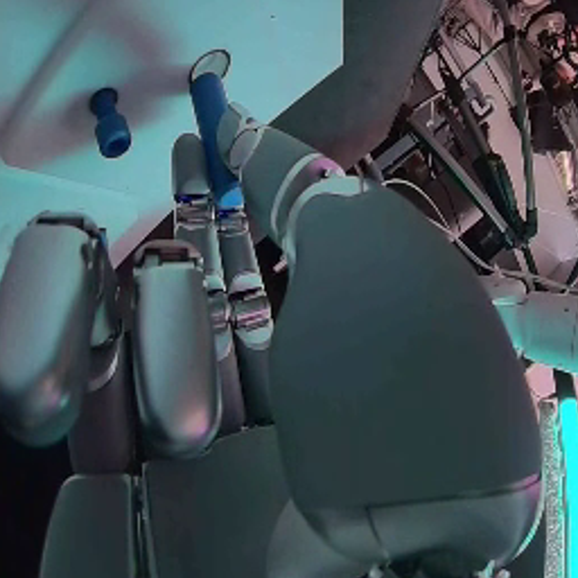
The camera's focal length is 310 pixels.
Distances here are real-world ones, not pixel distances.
The point at (319, 44) and the point at (296, 120) sit about 9 centimetres from each other.
From where the picture was taken, the short blue pin near (107, 120) is about 10 centimetres away.
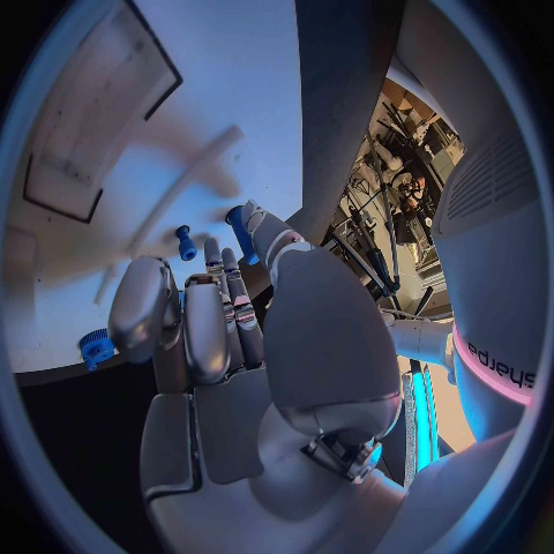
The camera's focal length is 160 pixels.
The blue peg near (185, 241) and the point at (224, 164) sit about 6 centimetres from each other.
From where the picture was taken, the blue peg near (185, 241) is about 11 centimetres away.
